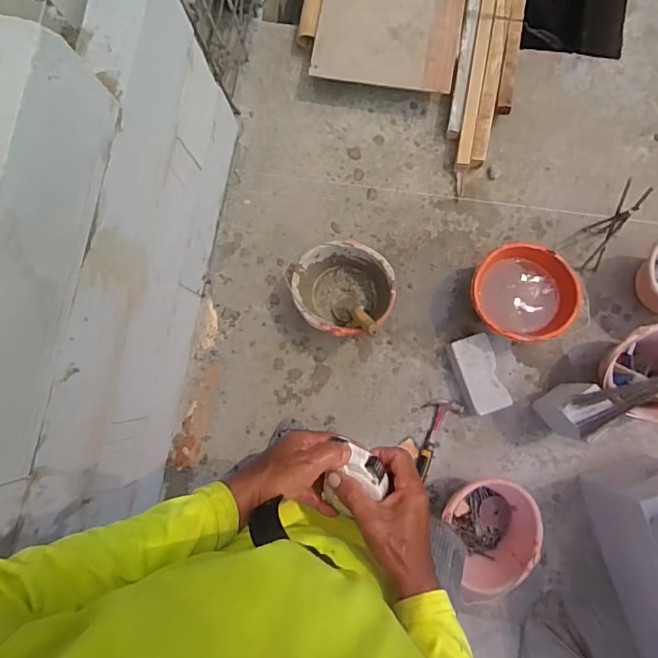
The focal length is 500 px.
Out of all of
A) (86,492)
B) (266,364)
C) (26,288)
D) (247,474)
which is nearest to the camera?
(247,474)

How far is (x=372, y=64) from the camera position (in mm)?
1428

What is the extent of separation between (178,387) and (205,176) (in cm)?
56.8

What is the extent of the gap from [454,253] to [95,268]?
95.1 centimetres

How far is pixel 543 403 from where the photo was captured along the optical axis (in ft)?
4.439

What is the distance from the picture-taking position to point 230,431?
1416 mm

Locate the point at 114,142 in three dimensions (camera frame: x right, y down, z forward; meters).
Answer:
(-0.357, -0.310, 0.832)

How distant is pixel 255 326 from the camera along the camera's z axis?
4.770ft

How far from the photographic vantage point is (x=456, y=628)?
0.440 metres

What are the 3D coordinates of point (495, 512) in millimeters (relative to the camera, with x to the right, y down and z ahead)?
(431, 475, 1293)

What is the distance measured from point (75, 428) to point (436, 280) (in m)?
0.973

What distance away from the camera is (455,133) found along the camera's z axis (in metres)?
1.405

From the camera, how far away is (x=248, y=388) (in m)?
1.431

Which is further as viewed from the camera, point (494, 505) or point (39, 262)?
point (494, 505)

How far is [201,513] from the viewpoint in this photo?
0.430 metres

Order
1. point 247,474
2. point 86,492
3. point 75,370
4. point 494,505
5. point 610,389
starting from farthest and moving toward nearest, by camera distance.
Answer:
point 494,505
point 610,389
point 86,492
point 75,370
point 247,474

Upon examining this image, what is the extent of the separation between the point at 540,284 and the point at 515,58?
64.2cm

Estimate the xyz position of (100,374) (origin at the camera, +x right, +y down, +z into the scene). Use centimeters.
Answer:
(-42.9, 8.6, 93.7)

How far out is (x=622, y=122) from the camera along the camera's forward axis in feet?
4.684

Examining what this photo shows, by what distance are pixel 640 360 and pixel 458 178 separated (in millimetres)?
685

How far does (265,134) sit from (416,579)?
1.366m

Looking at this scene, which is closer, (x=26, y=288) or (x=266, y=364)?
(x=26, y=288)

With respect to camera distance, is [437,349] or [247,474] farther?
[437,349]
